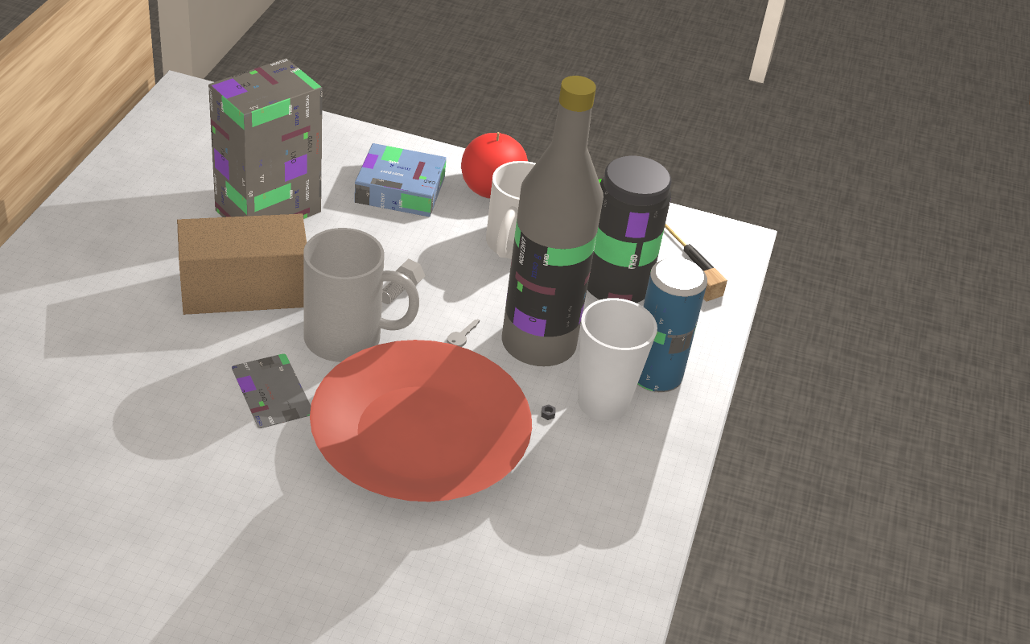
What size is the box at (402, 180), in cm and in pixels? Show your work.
True size ≈ 9.0 cm
Opposite edges: (360, 172), (440, 187)
Size in the image = √((440 - 360)² + (187 - 172)²) = 81 px
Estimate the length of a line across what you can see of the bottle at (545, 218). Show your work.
True size ≈ 7.3 cm
Opposite edges: (517, 213), (597, 227)
Size in the image = √((597 - 517)² + (227 - 213)²) = 81 px
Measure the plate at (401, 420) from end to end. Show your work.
True size ≈ 20.2 cm
Opposite edges: (310, 420), (531, 420)
Size in the image = 531 - 310 = 221 px
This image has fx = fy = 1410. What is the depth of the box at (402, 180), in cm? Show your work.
Depth = focal length · true size / size in the image = 1410 · 9.0 / 81 = 156.7 cm
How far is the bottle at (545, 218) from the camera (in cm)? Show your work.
Depth = focal length · true size / size in the image = 1410 · 7.3 / 81 = 127.1 cm
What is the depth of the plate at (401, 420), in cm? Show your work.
Depth = focal length · true size / size in the image = 1410 · 20.2 / 221 = 128.9 cm
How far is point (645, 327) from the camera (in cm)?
130.6
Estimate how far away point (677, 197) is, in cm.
264.9
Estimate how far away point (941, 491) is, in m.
2.16
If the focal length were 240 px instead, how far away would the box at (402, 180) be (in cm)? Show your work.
Depth = focal length · true size / size in the image = 240 · 9.0 / 81 = 26.7 cm
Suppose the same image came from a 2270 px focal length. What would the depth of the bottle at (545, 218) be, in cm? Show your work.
Depth = focal length · true size / size in the image = 2270 · 7.3 / 81 = 204.6 cm
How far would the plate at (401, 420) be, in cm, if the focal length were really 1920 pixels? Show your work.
Depth = focal length · true size / size in the image = 1920 · 20.2 / 221 = 175.5 cm
